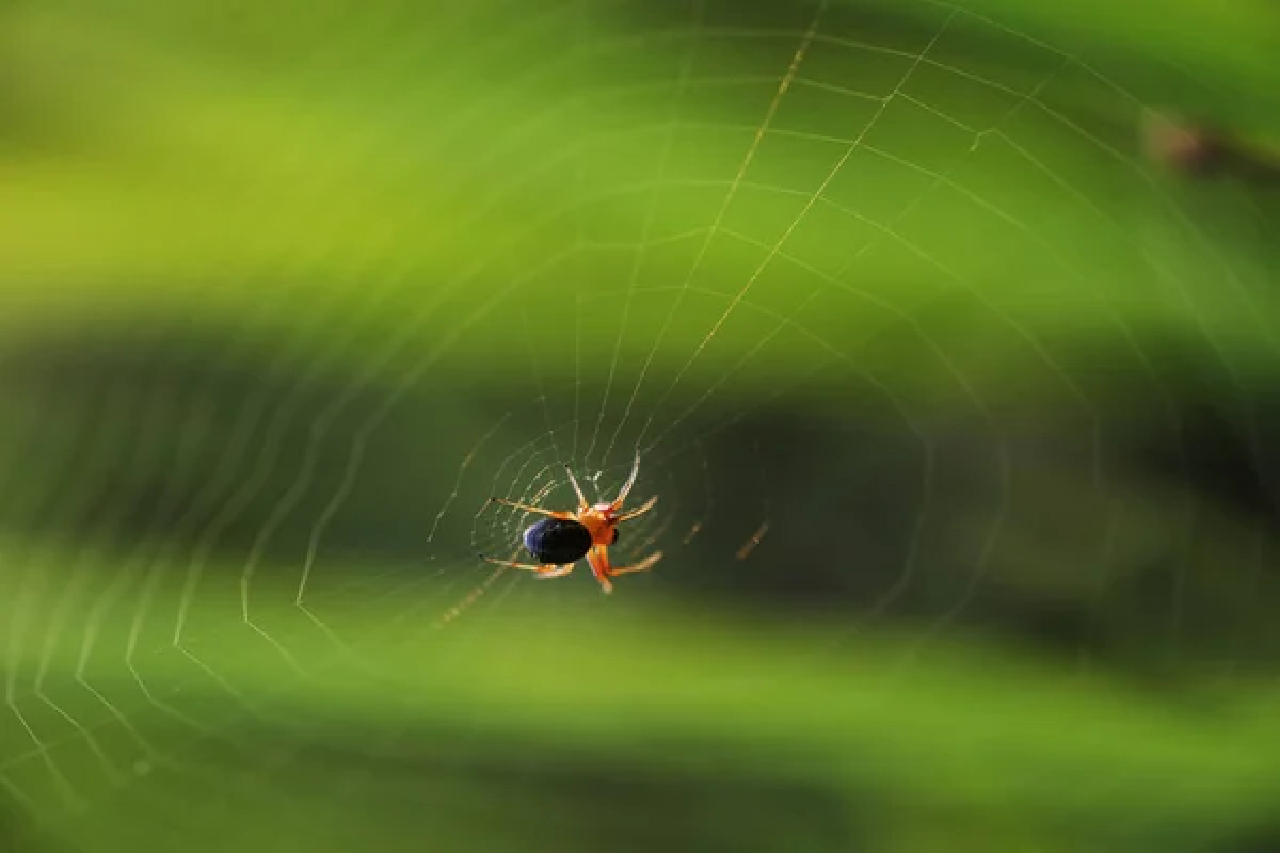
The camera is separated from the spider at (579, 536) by 5 in.
